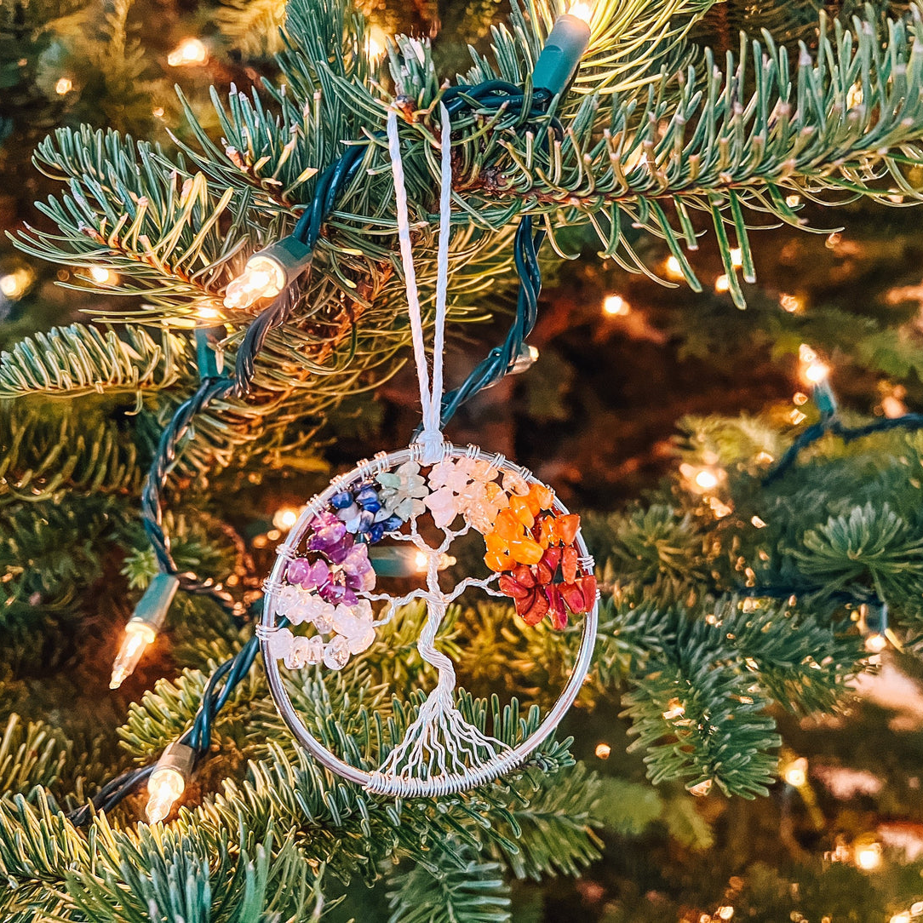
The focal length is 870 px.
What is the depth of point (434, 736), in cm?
21.2
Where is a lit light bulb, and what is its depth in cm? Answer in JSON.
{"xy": [143, 625], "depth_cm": 22.1}
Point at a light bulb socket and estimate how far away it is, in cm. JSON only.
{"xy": [561, 53], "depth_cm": 17.4}
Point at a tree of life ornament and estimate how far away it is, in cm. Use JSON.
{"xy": [352, 599], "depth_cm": 20.9}
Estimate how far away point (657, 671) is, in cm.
26.3
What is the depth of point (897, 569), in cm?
25.4
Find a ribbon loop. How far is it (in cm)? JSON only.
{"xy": [415, 308], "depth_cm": 18.9}
